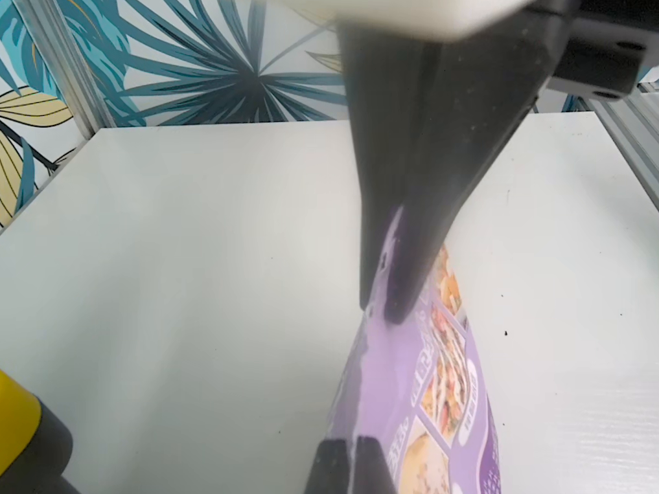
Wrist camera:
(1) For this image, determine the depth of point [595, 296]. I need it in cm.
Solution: 36.2
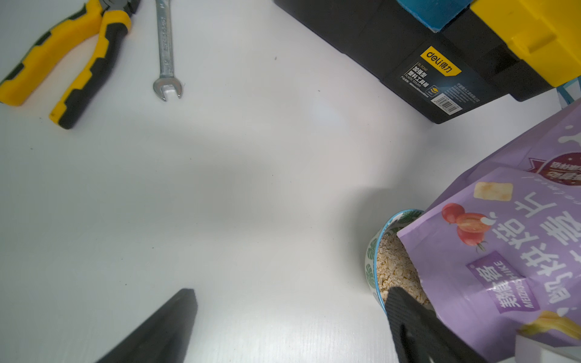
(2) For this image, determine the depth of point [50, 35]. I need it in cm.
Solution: 17.8
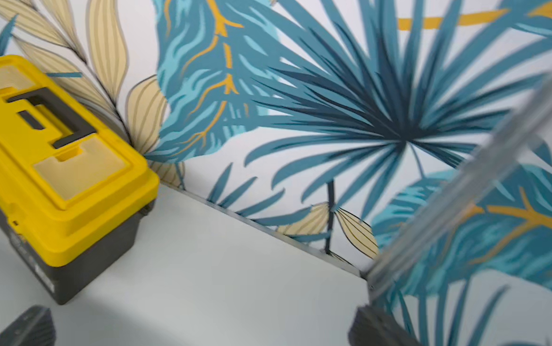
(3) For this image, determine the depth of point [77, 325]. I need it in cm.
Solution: 40.6
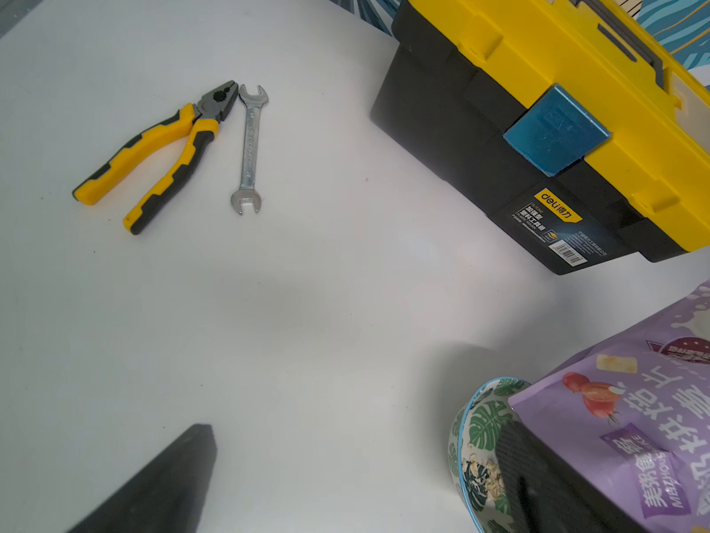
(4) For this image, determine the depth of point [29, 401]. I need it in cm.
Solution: 18.7
